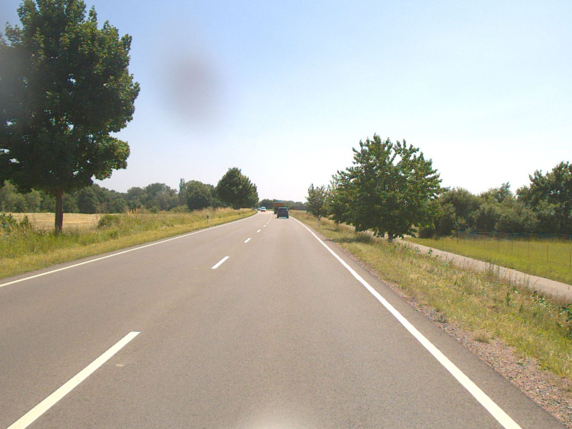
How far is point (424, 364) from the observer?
6.09 metres

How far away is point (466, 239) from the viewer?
5307 centimetres

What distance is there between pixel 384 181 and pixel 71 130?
53.4 ft

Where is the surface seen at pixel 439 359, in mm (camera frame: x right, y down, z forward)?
(1638, 1476, 6468)

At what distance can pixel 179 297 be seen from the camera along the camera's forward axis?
10438 mm

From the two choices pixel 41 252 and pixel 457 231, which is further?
pixel 457 231

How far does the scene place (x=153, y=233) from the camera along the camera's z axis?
105 ft

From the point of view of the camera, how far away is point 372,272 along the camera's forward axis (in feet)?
48.0

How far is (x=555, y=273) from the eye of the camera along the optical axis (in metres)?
26.0

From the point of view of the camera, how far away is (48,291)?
1103cm

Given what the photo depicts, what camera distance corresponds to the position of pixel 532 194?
189 feet

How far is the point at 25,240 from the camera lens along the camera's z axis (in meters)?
19.7

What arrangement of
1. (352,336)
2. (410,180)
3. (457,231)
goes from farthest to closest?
(457,231)
(410,180)
(352,336)

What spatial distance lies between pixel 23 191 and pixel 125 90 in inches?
204

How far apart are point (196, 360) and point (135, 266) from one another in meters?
10.00

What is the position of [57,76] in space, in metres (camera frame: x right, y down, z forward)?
(-8.67, -4.99, 23.24)

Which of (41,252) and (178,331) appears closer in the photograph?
(178,331)

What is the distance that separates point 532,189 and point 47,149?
48369mm

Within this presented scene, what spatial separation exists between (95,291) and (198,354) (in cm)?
519

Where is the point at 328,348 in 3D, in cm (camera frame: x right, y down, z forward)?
(47, 142, 672)

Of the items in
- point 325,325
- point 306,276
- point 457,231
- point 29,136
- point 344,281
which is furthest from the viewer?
point 457,231

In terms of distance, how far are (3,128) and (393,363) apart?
2100 centimetres

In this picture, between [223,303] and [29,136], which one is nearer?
[223,303]
